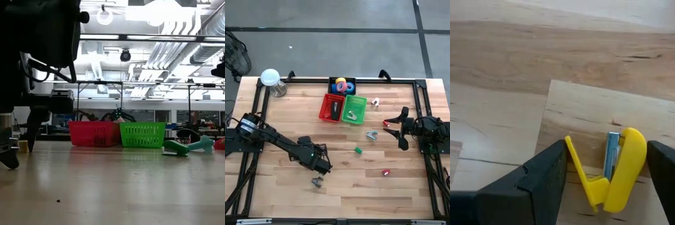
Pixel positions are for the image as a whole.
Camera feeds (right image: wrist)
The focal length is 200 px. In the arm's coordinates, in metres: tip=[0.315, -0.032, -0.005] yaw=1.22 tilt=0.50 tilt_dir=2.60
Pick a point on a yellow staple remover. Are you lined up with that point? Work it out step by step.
Yellow staple remover: at (626, 165)
Going straight down, the gripper lands at: (607, 149)
Gap right in the image ≈ 0.006 m
Gap up in the image ≈ -0.007 m
Image right, in the arm's axes = (cos(yaw), sin(yaw)) = (cos(1.22), sin(1.22)) = (0.344, 0.939)
Image up, in the arm's axes = (-sin(yaw), cos(yaw)) = (-0.939, 0.344)
Move = gap right × image right + gap up × image up = 0.006 × (0.344, 0.939) + (-0.007) × (-0.939, 0.344) = (0.009, 0.003) m
Target = tip + move = (0.315, -0.032) + (0.009, 0.003) = (0.324, -0.029) m
Length of the move = √(0.009² + 0.003²) = 0.009 m
Lined up (within 0.02 m)? 0.009 < 0.02, so yes
